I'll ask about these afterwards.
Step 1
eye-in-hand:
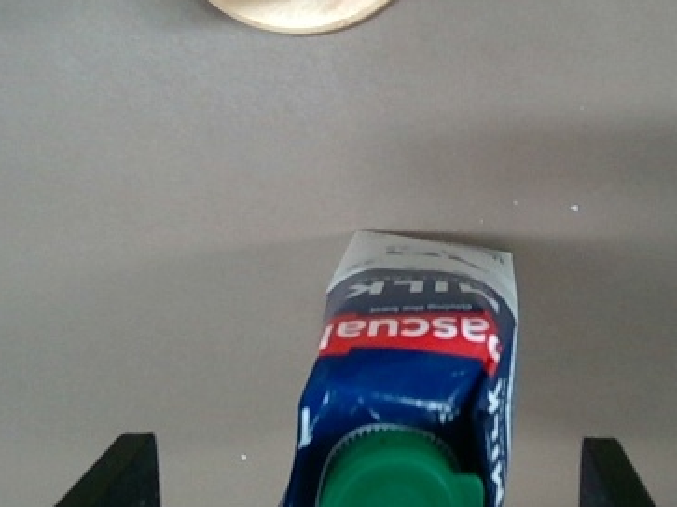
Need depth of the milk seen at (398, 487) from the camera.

15.2 cm

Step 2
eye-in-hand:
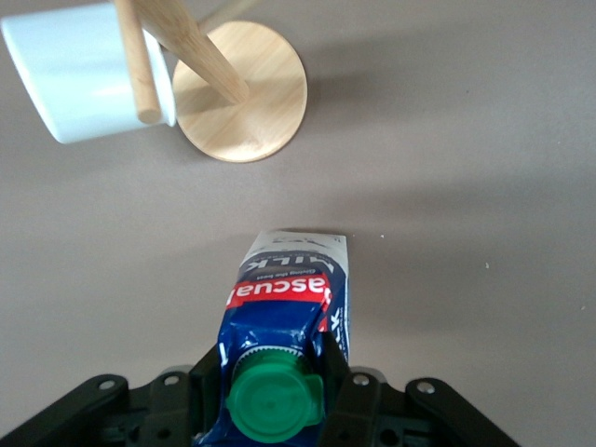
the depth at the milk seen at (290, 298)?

15.2 cm

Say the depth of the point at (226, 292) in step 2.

36.5 cm

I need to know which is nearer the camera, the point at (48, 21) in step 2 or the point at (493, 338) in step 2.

the point at (48, 21) in step 2

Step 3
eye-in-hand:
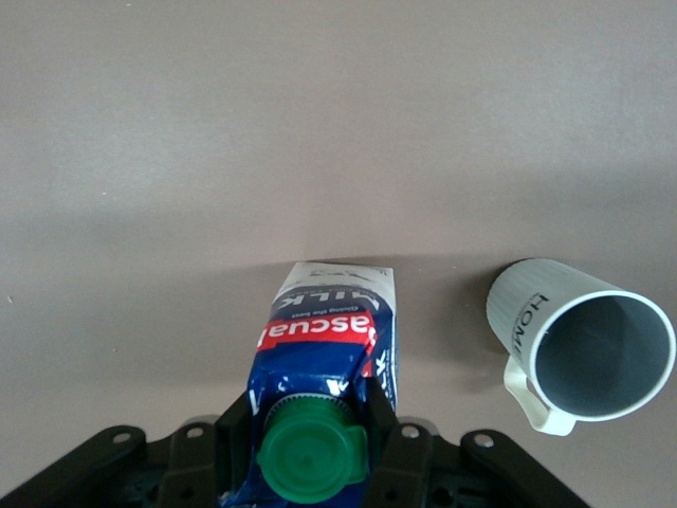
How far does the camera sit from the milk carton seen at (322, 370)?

13.5 cm

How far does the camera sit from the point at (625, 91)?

29.3 cm

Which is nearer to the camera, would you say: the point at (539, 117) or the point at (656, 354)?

the point at (656, 354)

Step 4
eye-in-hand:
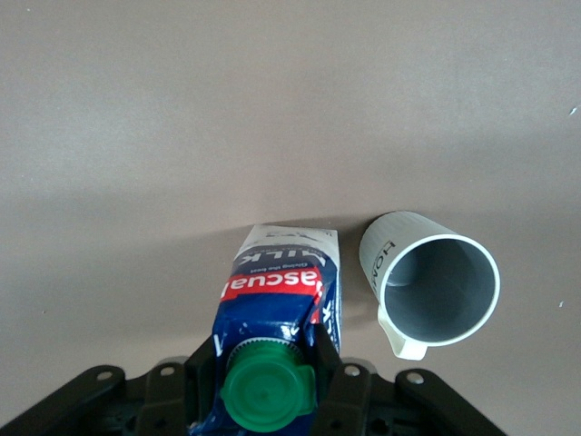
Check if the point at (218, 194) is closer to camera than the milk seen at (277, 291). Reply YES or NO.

NO

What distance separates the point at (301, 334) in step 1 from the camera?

36.3 cm

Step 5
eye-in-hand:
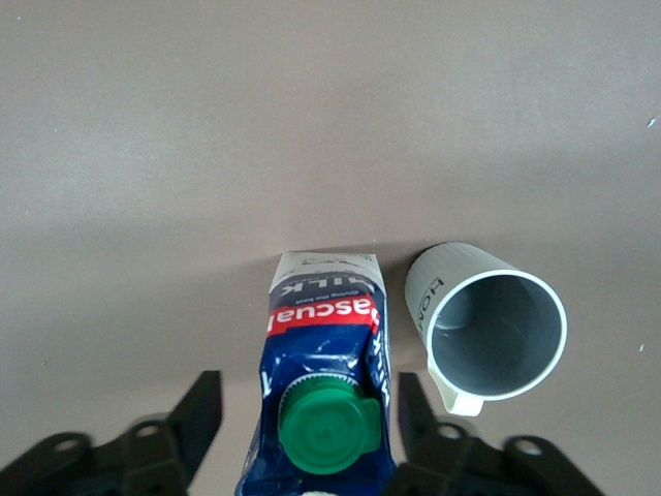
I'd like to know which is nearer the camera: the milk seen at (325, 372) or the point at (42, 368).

the milk seen at (325, 372)

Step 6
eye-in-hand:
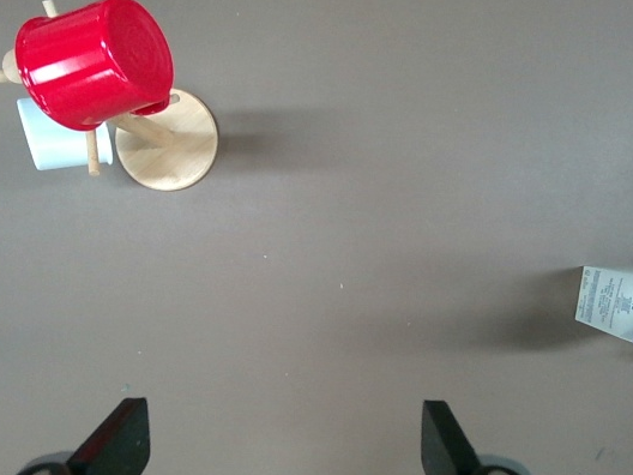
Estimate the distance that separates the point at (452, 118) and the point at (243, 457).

51.2 cm

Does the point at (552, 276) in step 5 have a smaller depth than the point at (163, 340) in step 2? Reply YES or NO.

YES

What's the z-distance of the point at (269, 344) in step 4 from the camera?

13.5 cm

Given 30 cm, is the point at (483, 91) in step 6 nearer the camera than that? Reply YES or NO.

NO

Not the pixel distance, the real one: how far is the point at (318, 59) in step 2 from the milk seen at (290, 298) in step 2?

25.7 cm

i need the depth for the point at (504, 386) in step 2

35.9 cm

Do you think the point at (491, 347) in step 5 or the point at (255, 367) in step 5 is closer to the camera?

the point at (491, 347) in step 5

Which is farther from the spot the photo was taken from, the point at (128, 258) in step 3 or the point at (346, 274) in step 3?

the point at (128, 258) in step 3

